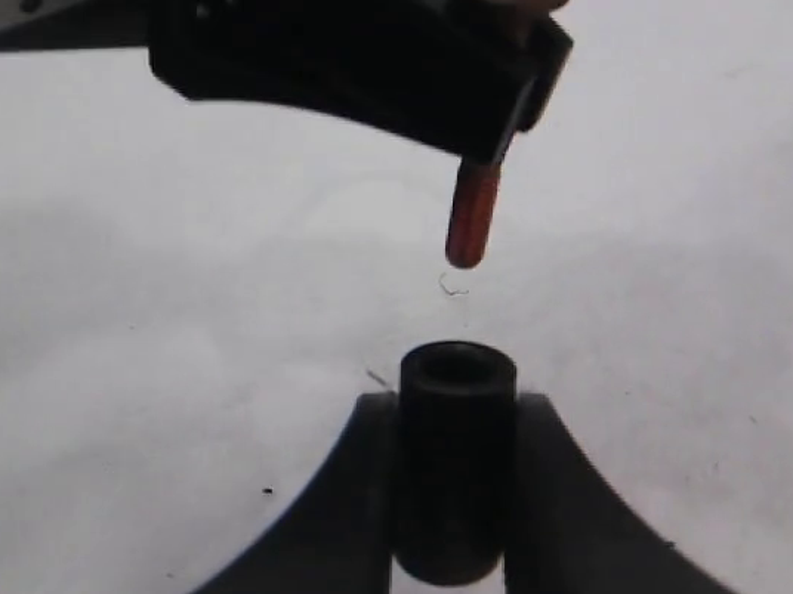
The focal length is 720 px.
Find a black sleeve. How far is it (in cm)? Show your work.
Location: (456, 478)
Endpoints: (449, 586), (458, 342)
Apparent size = sqrt((458 - 449)**2 + (586 - 342)**2) = 244 px
True size ~ 3.4 cm
Depth = focal length * true size / apparent size = 720 * 3.4 / 244 = 10.0 cm
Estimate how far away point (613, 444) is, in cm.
27.8
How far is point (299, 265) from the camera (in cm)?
35.6
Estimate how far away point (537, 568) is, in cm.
7.4
